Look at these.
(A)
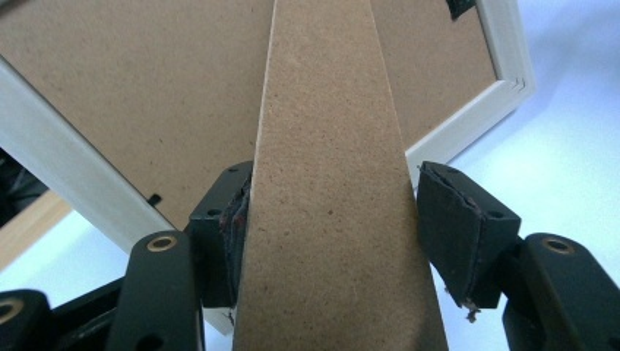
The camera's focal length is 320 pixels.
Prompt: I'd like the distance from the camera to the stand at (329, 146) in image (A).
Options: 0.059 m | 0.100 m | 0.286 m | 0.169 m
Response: 0.100 m

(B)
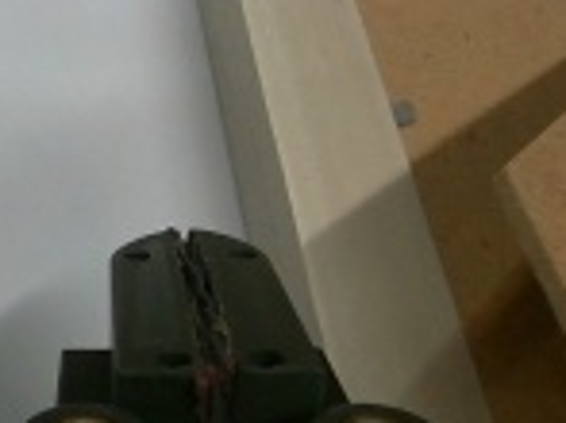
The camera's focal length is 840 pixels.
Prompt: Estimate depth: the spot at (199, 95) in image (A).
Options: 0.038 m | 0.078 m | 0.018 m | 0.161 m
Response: 0.161 m

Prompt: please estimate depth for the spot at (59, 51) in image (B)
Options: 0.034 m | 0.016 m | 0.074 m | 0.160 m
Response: 0.160 m

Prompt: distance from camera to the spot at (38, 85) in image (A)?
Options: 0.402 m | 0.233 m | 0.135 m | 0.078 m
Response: 0.135 m

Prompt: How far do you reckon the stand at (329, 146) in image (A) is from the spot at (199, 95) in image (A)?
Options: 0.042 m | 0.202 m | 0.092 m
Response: 0.092 m

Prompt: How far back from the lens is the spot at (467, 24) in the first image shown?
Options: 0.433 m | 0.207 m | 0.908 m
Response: 0.207 m

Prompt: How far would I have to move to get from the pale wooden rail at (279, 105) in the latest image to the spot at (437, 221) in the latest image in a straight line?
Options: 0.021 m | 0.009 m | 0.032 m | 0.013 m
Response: 0.032 m

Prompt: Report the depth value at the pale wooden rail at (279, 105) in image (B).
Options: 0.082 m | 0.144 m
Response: 0.144 m

